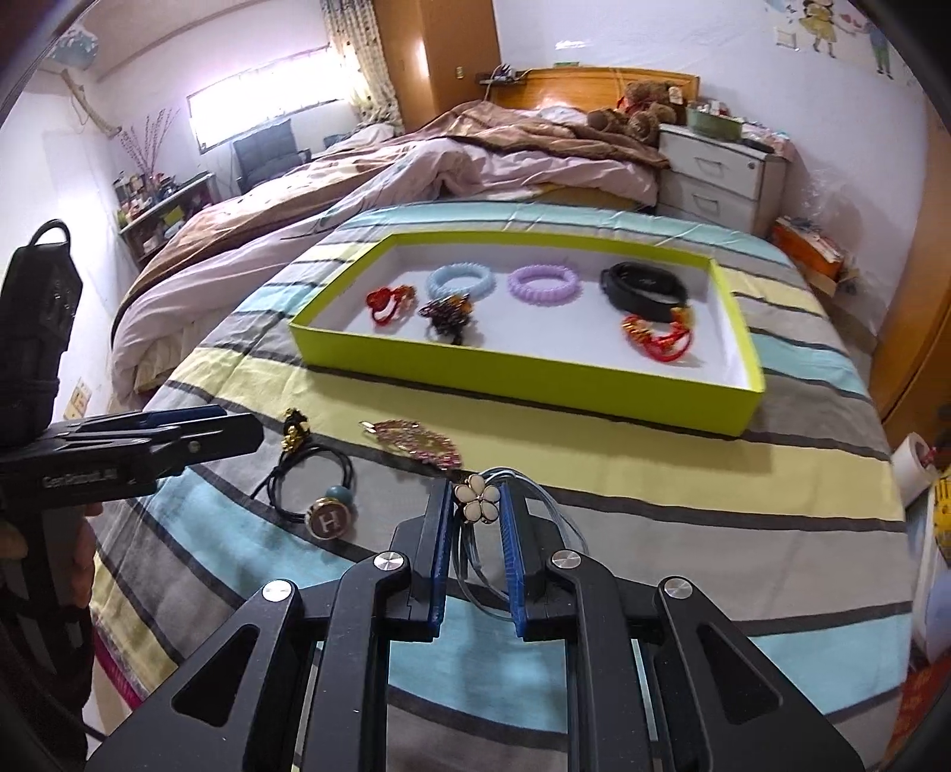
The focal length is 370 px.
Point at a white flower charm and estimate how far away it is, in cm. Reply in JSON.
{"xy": [476, 497], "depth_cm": 11.6}
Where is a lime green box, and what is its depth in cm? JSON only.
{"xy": [569, 368], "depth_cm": 16.2}
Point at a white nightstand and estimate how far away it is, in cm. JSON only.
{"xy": [721, 183], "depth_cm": 81.0}
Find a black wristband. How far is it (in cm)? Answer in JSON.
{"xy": [639, 279], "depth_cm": 24.4}
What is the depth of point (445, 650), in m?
0.112
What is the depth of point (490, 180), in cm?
83.1
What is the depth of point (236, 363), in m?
0.249
